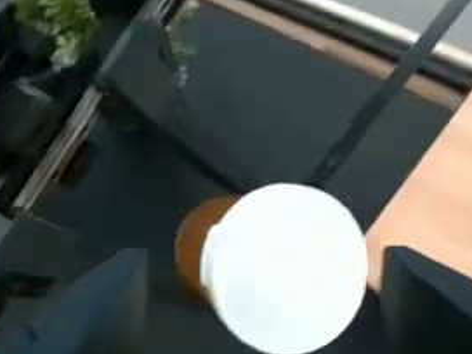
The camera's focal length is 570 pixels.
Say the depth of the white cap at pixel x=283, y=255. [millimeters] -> 142 millimeters.
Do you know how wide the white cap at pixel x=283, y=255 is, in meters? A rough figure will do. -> 0.04 meters.
